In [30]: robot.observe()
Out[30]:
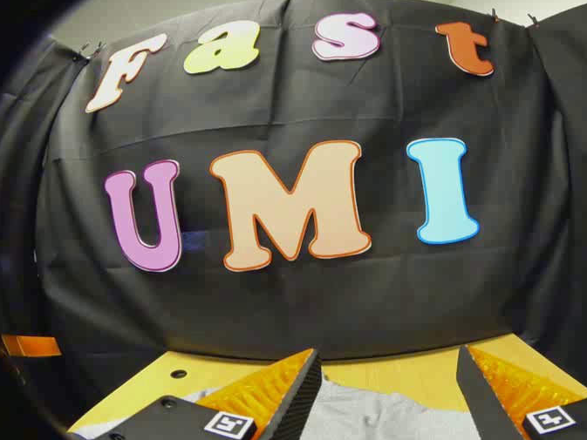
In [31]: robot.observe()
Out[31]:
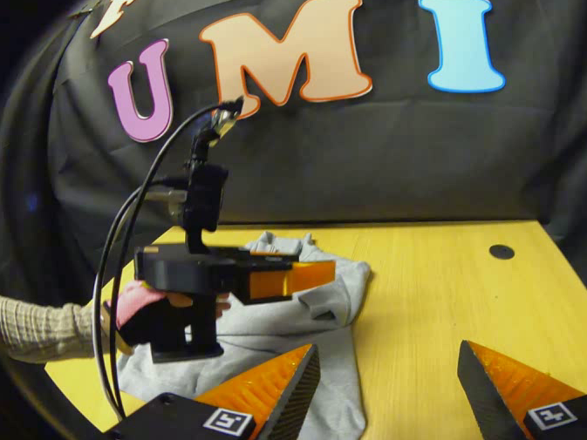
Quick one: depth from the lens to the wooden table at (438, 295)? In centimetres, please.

38.4 cm

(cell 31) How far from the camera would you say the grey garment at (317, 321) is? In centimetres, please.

37.7 cm

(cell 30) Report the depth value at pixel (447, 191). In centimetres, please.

65.9 cm

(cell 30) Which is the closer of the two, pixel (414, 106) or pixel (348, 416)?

pixel (348, 416)

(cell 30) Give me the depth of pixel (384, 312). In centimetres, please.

66.6 cm

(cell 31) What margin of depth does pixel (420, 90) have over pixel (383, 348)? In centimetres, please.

16.0 cm

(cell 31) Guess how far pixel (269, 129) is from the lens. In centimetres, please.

62.6 cm

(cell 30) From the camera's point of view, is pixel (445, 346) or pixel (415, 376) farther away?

pixel (445, 346)

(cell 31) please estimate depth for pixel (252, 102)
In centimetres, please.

59.6 cm

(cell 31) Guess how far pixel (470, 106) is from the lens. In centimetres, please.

46.4 cm

